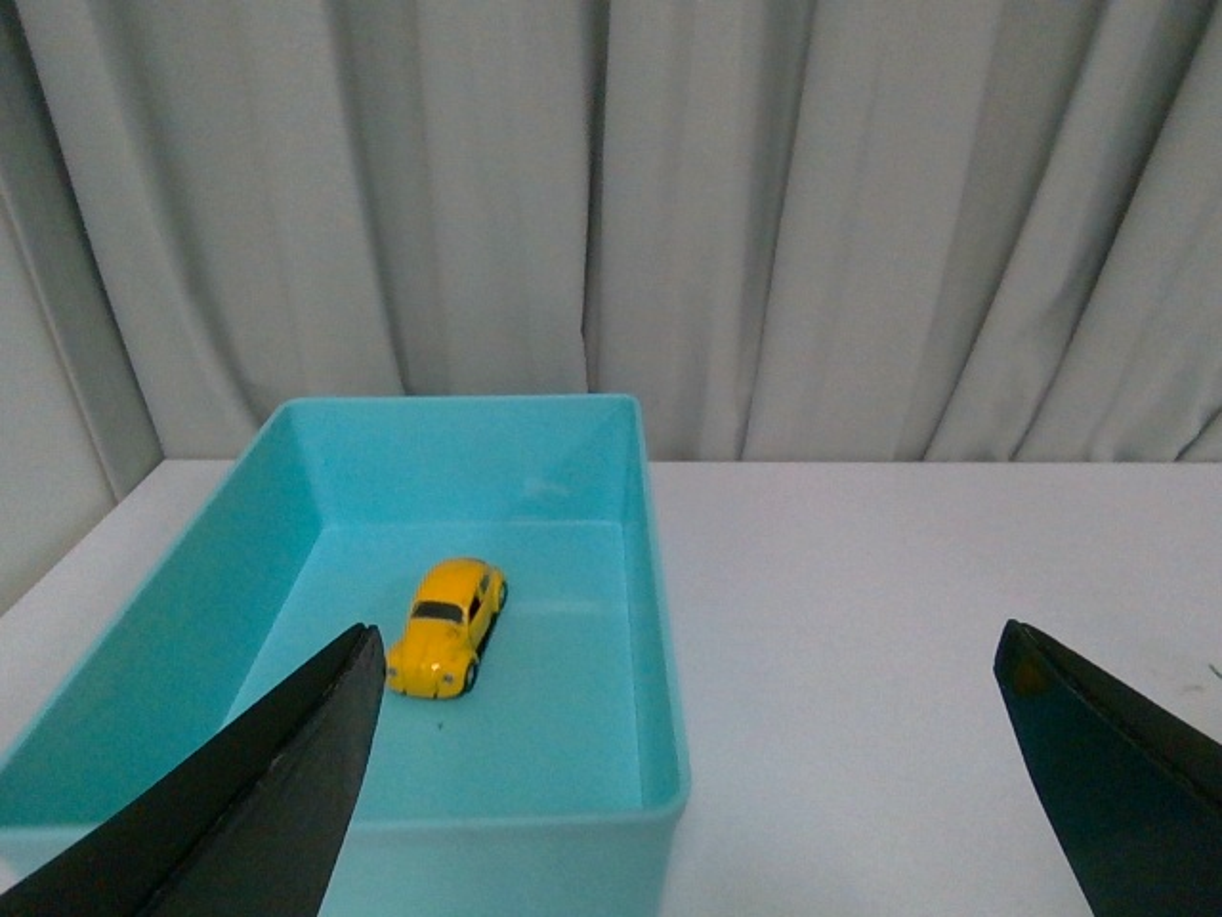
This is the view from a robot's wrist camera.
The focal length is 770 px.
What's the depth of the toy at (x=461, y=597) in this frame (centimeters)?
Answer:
41.8 cm.
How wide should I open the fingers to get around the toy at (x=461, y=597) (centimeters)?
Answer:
4.4 cm.
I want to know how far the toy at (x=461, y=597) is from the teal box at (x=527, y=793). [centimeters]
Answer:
10.9 cm.
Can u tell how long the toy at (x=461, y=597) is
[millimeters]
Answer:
83 mm.
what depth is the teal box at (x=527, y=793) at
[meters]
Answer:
0.367 m.
